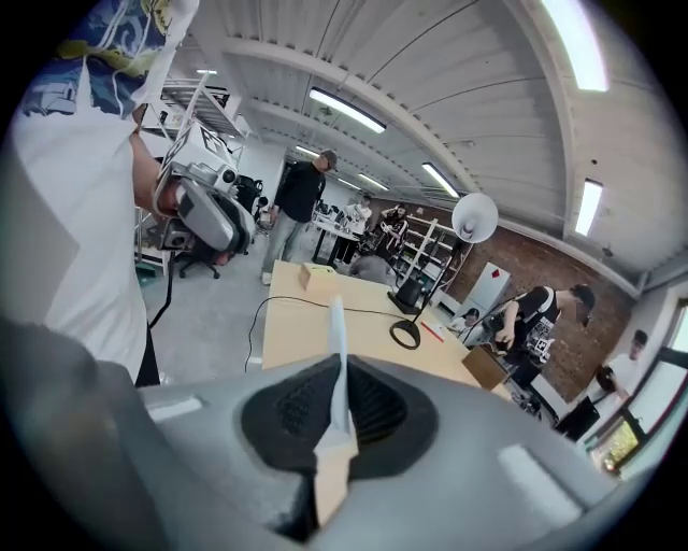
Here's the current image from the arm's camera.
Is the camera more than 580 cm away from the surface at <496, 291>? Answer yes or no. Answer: No.
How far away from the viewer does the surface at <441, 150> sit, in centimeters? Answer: About 209.7 cm.
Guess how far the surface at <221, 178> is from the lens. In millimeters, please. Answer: About 157 mm.
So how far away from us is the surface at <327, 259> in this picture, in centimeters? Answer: About 356.6 cm.
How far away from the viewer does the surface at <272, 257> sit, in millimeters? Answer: About 1929 mm.
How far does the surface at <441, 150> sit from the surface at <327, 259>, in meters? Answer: About 3.055 m.
